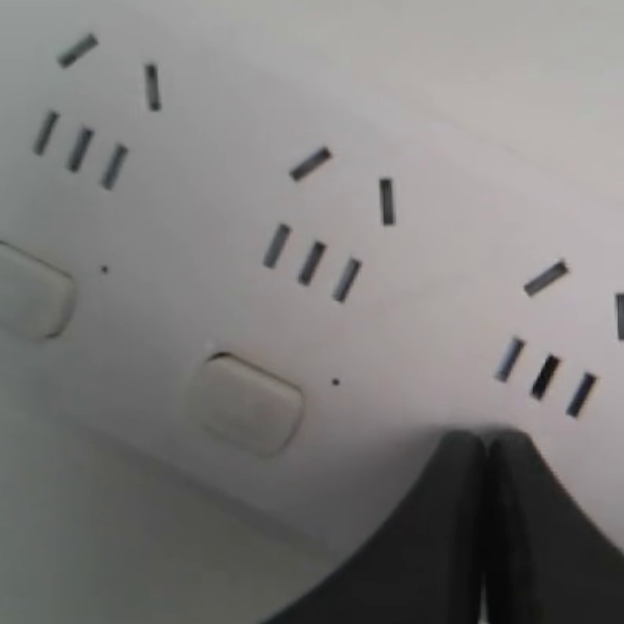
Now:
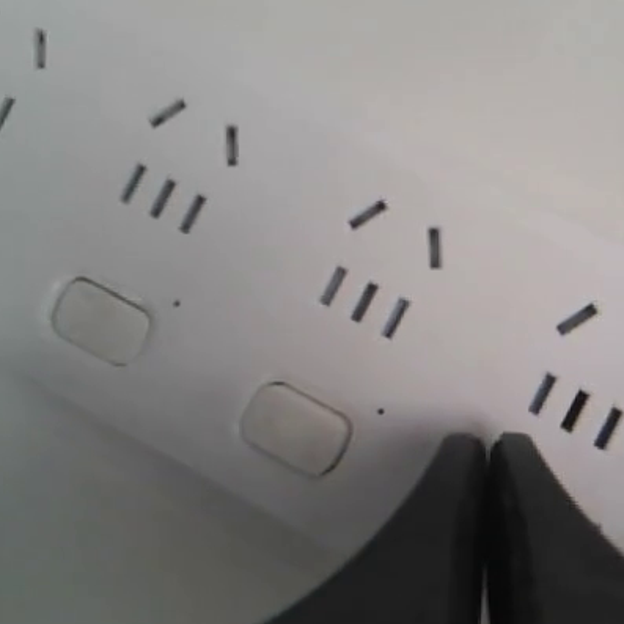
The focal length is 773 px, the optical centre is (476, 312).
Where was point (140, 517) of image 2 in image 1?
out of view
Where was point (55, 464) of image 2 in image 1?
out of view
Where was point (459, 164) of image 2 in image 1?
out of view
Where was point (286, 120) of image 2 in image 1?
out of view
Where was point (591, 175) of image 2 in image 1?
out of view
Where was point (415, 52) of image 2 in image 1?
out of view
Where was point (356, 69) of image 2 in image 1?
out of view
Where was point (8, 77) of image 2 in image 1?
out of view
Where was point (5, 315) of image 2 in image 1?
out of view
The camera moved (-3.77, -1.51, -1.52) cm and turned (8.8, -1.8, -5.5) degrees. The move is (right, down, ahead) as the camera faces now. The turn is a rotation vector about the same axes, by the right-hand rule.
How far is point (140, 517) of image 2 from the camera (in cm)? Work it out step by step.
Same point in image 1: out of view, so can't triangulate
Depth ≈ 14.4 cm
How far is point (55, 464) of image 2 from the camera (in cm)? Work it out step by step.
Same point in image 1: out of view, so can't triangulate
Depth ≈ 14.5 cm
